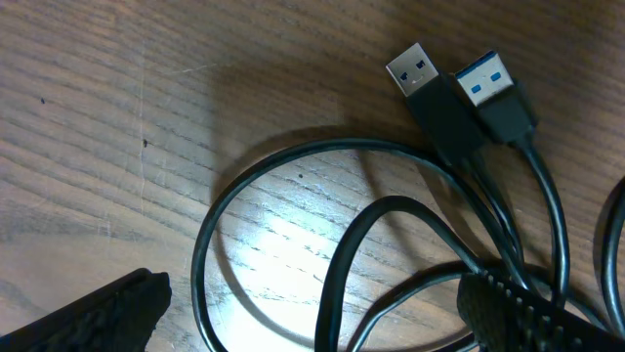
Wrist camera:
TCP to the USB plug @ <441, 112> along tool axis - 3.0 cm
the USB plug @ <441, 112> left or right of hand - Right
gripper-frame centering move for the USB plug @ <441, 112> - Right 4.2 cm / up 4.6 cm
